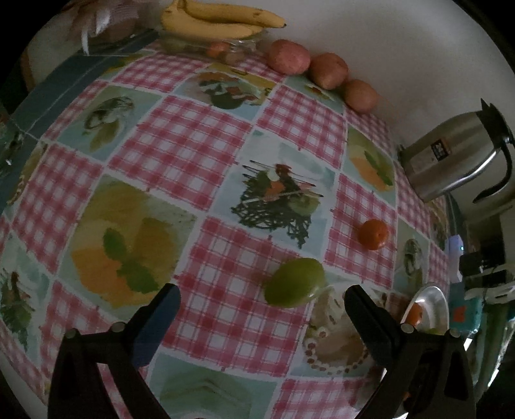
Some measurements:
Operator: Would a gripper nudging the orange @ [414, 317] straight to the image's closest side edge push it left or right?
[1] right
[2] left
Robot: [1] right
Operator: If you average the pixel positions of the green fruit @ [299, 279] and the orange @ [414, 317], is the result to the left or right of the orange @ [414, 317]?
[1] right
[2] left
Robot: [2] left
